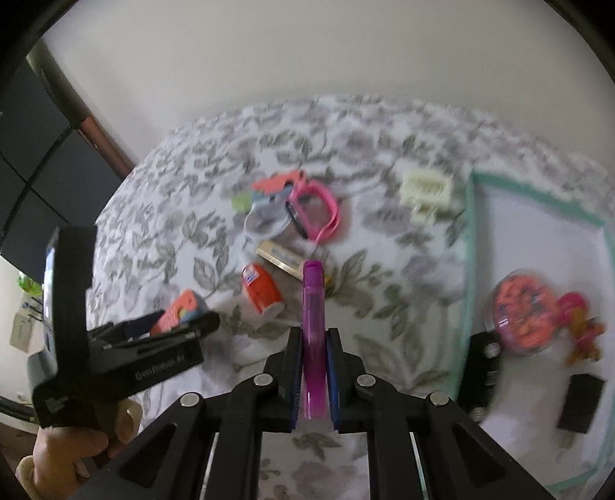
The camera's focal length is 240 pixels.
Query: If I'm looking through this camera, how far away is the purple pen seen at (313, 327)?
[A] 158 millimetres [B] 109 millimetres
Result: B
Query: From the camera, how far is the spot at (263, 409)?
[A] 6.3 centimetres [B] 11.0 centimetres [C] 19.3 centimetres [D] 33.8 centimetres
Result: A
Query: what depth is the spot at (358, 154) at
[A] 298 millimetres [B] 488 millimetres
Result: A
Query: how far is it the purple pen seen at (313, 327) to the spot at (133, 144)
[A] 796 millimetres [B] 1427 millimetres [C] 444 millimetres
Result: B
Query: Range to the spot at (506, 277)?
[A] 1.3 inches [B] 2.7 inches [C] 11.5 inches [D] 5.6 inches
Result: D
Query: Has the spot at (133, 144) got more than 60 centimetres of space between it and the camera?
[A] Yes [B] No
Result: A
